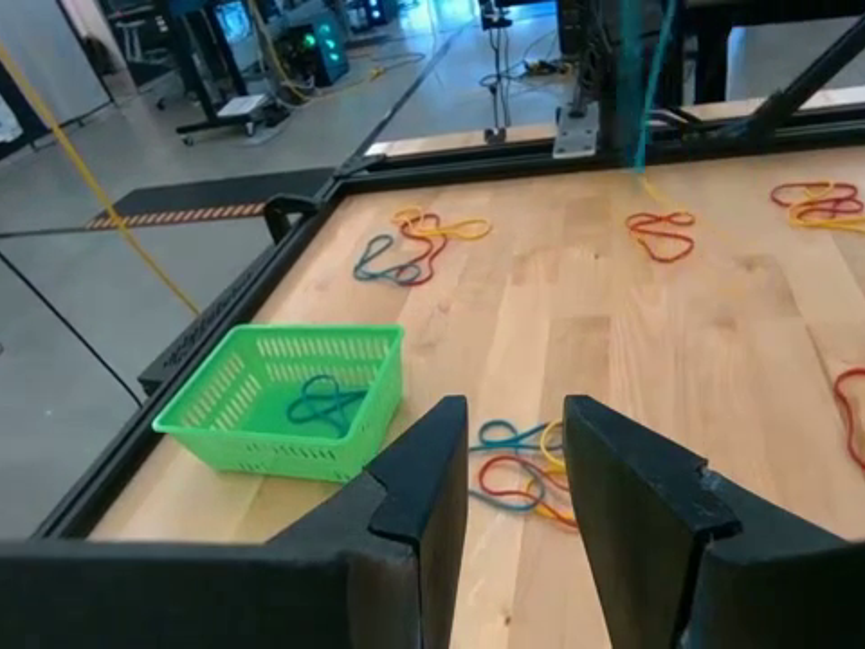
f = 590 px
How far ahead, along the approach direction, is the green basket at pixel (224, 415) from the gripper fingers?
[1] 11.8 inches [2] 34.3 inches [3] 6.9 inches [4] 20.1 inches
1

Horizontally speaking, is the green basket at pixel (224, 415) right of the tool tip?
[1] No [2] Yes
1

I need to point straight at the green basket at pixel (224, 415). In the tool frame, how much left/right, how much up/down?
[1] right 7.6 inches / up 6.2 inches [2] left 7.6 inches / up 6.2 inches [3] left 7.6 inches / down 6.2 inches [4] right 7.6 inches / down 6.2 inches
3

